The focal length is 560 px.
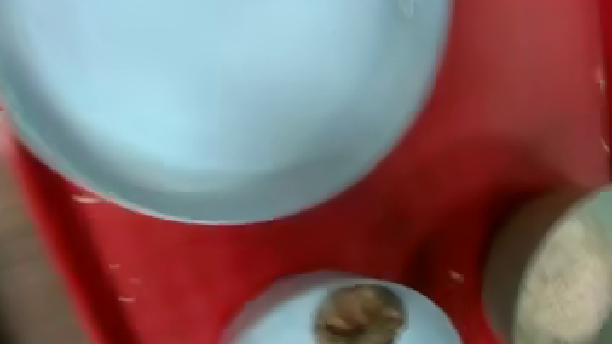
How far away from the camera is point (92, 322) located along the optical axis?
0.225 meters

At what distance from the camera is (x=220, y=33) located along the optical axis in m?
0.230

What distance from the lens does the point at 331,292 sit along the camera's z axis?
0.250 meters

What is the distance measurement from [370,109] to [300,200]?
52 mm

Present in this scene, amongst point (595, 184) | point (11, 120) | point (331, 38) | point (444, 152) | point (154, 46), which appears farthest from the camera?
point (595, 184)

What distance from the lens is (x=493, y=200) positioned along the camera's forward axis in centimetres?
28.8

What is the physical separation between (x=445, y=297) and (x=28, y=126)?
0.211 metres

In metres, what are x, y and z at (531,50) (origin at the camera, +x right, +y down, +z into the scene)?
(0.114, -0.062, 0.279)

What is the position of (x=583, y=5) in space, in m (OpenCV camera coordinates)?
(0.144, -0.086, 0.284)

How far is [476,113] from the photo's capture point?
276mm

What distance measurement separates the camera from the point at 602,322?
12.23 inches

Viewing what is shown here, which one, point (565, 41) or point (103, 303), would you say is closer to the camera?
point (103, 303)

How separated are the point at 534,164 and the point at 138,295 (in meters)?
0.210

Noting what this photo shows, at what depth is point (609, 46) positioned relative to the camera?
29.0cm

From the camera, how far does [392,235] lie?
273mm

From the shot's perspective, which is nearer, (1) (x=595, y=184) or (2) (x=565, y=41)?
(2) (x=565, y=41)

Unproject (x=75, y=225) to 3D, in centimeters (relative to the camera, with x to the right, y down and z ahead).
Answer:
(-9.3, 2.2, 22.6)

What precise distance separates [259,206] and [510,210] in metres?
0.143

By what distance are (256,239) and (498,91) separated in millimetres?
142

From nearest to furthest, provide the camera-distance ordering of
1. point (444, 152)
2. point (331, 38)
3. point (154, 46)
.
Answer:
point (154, 46)
point (331, 38)
point (444, 152)

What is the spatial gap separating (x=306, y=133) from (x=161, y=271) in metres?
0.088

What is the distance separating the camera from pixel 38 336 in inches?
9.23

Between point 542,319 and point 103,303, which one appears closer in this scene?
point 103,303
